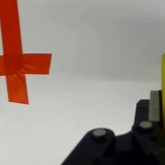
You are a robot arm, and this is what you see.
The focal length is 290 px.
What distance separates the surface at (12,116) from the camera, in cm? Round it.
About 28 cm.

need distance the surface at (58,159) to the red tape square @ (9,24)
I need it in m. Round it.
About 0.13 m.

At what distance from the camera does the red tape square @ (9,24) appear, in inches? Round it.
About 11 in.

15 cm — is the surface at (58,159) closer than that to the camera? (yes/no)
No.

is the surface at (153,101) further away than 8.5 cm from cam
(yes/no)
Yes.

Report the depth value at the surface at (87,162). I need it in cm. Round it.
About 10 cm.

